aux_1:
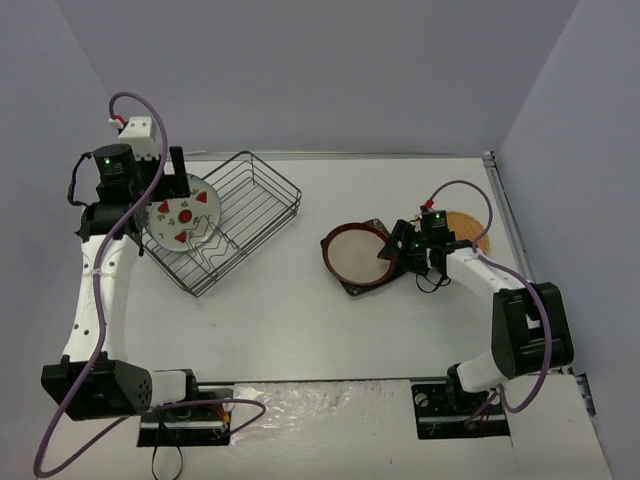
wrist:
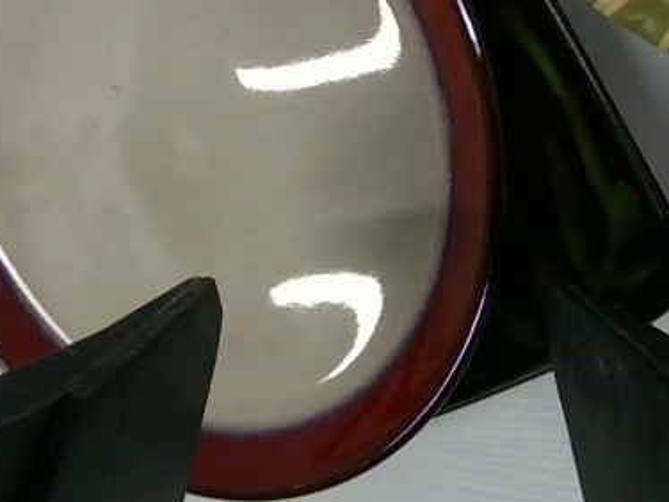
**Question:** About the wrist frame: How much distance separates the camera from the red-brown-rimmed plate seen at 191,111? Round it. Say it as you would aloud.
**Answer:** Nineteen centimetres.

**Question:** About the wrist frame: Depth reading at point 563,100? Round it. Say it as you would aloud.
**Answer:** Fourteen centimetres.

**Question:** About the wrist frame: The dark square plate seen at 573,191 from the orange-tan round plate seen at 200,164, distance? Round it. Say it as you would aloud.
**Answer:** Ten centimetres.

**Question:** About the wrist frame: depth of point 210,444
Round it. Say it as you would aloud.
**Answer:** Twenty-two centimetres.

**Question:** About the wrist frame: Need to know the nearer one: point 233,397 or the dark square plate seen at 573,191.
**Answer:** The dark square plate seen at 573,191.

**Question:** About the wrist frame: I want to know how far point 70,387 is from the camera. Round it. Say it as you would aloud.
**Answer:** Nine centimetres.

